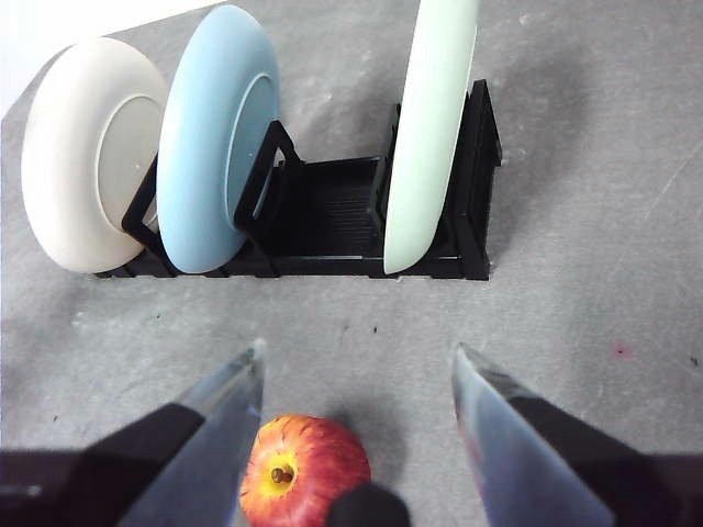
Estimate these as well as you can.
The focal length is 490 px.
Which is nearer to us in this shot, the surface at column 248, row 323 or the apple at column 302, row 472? The apple at column 302, row 472
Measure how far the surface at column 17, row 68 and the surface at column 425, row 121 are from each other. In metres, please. 0.987 m
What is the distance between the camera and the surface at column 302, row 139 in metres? 0.510 m
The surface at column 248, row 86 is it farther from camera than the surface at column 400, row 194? Yes
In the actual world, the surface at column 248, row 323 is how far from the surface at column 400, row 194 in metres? 0.222 m
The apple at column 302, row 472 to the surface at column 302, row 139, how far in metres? 0.344 m
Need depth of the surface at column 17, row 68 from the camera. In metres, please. 0.901 m
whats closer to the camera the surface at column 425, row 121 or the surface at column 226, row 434 The surface at column 226, row 434
